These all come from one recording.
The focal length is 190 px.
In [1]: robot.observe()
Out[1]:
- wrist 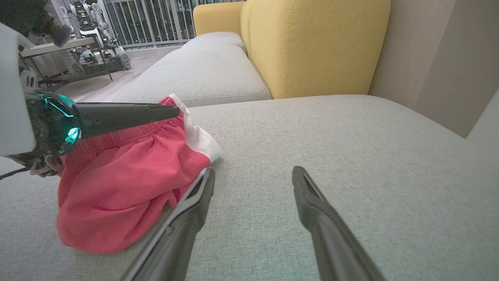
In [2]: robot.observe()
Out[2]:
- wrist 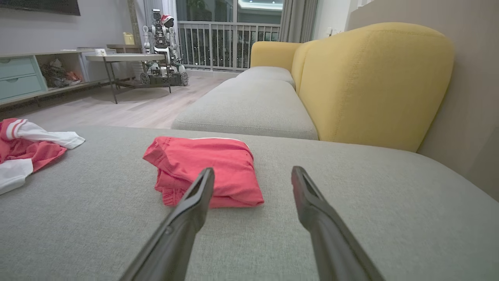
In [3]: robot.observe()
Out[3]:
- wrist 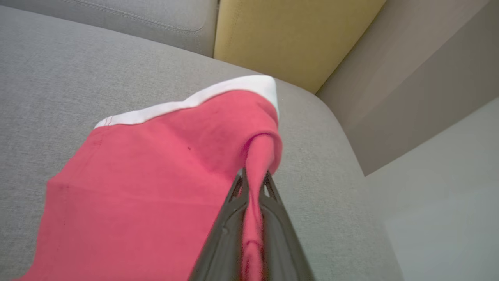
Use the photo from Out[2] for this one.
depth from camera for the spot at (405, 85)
523 mm

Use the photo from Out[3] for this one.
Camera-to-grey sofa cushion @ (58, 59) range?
247 mm

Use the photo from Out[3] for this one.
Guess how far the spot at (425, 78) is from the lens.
338 mm

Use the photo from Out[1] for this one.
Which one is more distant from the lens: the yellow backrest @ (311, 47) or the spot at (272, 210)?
the yellow backrest @ (311, 47)

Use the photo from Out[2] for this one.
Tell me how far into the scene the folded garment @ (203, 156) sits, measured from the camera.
276 mm

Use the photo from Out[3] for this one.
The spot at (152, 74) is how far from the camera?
291 mm

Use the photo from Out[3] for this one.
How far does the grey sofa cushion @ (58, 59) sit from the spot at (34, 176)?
178 mm

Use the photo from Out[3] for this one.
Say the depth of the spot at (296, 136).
333 mm

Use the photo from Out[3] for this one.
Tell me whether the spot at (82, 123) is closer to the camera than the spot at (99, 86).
yes

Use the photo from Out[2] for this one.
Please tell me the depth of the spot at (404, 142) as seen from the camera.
592 mm

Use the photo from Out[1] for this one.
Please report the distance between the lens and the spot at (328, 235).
69 mm

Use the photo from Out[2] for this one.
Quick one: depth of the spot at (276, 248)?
222 mm

